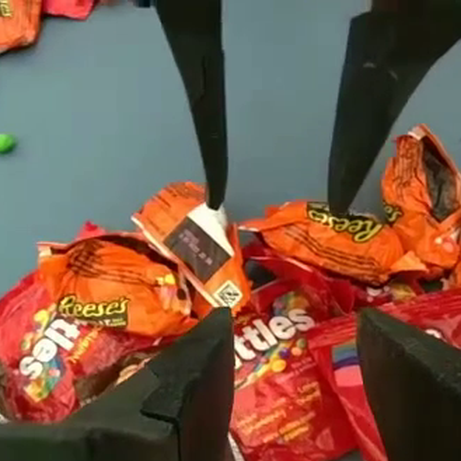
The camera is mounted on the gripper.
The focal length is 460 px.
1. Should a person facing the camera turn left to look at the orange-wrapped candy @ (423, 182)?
Yes
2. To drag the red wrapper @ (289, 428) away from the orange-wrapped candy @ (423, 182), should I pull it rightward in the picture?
No
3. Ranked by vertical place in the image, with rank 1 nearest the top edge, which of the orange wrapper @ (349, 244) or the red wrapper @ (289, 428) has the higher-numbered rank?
The red wrapper
